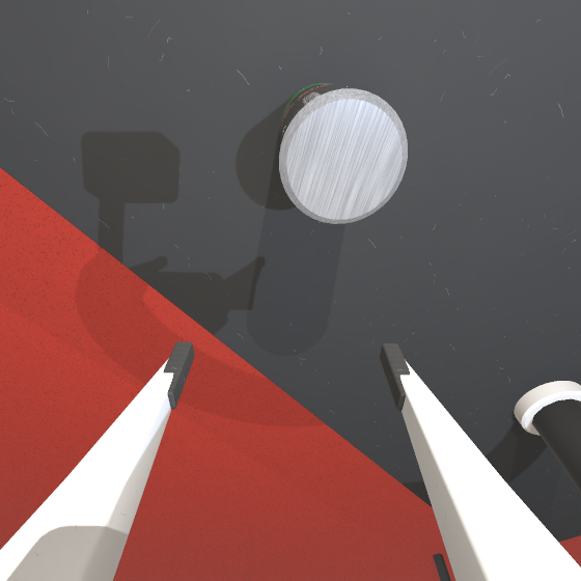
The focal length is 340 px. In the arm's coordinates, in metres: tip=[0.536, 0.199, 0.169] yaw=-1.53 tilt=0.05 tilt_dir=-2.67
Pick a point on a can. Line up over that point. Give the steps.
Can: at (340, 153)
Where the gripper would land: (284, 193)
Offset right in the picture ≈ 0.027 m
Offset up in the picture ≈ 0.056 m
Picture right, in the arm's axes = (cos(yaw), sin(yaw)) = (cos(-1.53), sin(-1.53)) = (0.041, -0.999)
Picture up, in the arm's axes = (-sin(yaw), cos(yaw)) = (0.999, 0.041)
Move = offset right × picture right + offset up × picture up = 0.027 × (0.041, -0.999) + 0.056 × (0.999, 0.041) = (0.057, -0.025) m
Target = tip + move = (0.536, 0.199) + (0.057, -0.025) = (0.593, 0.174) m
Length of the move = √(0.057² + (-0.025)²) = 0.062 m
Already lined up (within 0.02 m)? 0.062 ≥ 0.02, so no
